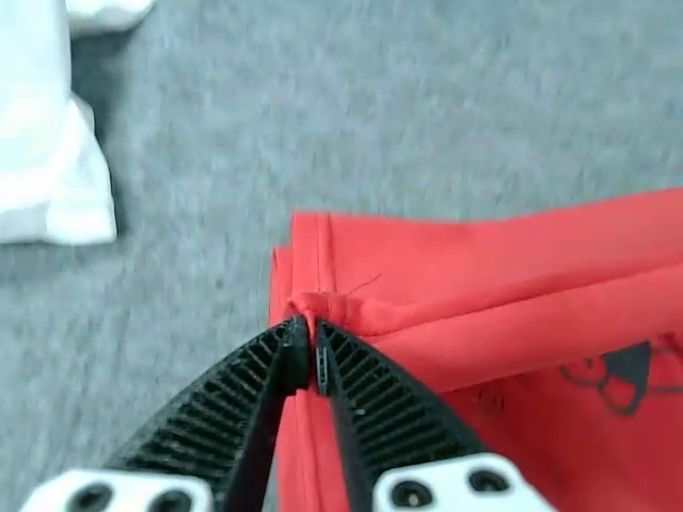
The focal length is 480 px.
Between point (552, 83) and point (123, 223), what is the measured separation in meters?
0.252

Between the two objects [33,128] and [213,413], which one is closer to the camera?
[213,413]

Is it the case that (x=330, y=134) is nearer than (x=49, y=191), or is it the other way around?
(x=49, y=191)

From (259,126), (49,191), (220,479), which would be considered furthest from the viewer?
(259,126)

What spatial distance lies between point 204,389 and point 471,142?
0.716 feet

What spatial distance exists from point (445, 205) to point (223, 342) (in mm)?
131

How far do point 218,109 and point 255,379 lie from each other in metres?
0.200

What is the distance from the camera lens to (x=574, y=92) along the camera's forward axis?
0.286 m

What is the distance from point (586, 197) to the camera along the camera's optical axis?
0.259 metres

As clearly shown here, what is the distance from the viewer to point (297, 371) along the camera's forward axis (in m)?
0.121

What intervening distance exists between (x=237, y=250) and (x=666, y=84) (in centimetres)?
27.3

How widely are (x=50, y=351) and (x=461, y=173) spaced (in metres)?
0.217

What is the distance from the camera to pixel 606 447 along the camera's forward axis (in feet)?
0.662

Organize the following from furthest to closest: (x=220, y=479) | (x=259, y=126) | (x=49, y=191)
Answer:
(x=259, y=126) > (x=49, y=191) > (x=220, y=479)

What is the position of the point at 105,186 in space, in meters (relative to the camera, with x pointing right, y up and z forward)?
(-0.103, 0.029, 0.225)

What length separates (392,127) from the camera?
0.271 m

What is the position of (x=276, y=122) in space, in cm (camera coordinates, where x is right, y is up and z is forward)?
(-2.9, 7.0, 26.8)

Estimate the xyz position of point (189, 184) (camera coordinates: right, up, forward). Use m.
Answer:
(-0.072, 0.034, 0.250)

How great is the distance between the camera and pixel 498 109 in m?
0.279

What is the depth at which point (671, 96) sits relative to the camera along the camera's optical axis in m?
0.290

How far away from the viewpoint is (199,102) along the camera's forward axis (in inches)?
10.61

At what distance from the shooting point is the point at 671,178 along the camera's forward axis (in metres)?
0.267
